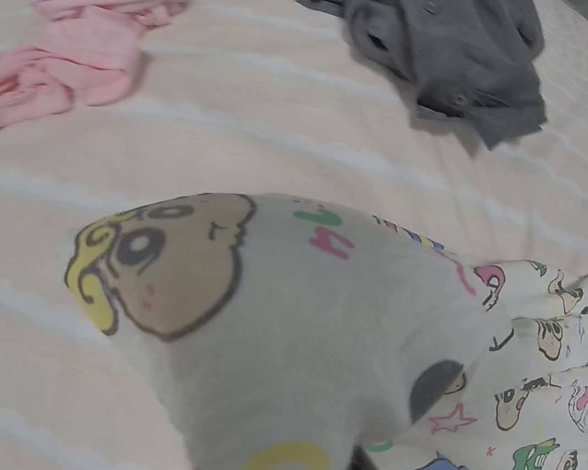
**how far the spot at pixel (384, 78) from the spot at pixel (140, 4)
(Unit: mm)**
Approximately 233 millimetres.

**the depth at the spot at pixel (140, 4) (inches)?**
I'd say 7.4 inches.

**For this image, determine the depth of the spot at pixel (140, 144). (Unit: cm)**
It's roughly 17.5 centimetres from the lens.

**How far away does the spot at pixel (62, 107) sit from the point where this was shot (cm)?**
Maybe 16.7 centimetres.

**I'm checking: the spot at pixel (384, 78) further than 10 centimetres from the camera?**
yes

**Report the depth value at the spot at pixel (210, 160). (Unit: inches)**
About 7.1 inches from the camera.

